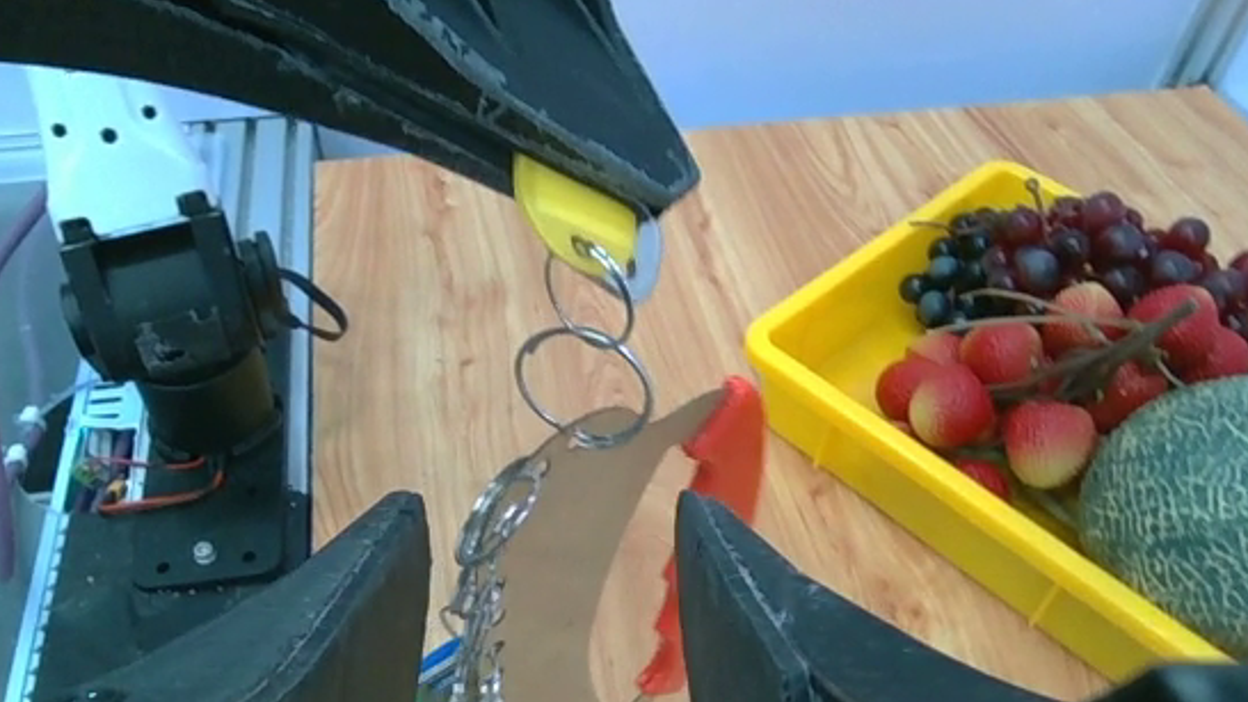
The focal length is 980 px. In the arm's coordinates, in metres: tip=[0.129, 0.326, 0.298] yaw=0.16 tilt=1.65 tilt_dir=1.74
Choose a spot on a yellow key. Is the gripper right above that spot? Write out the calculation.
Yellow key: pixel (579, 222)
Spot straight below the gripper: below the image
Error right in the image ≈ 0.008 m
Error up in the image ≈ 0.028 m
Image right, in the arm's axes = (cos(yaw), sin(yaw)) = (cos(0.16), sin(0.16)) = (0.987, 0.159)
Image up, in the arm's axes = (-sin(yaw), cos(yaw)) = (-0.159, 0.987)
Move = error right × image right + error up × image up = 0.008 × (0.987, 0.159) + 0.028 × (-0.159, 0.987) = (0.003, 0.029) m
Goal = tip + move = (0.129, 0.326) + (0.003, 0.029) = (0.132, 0.355) m
Length of the move = √(0.003² + 0.029²) = 0.029 m
Lined up (within 0.02 m)? 0.029 ≥ 0.02, so no
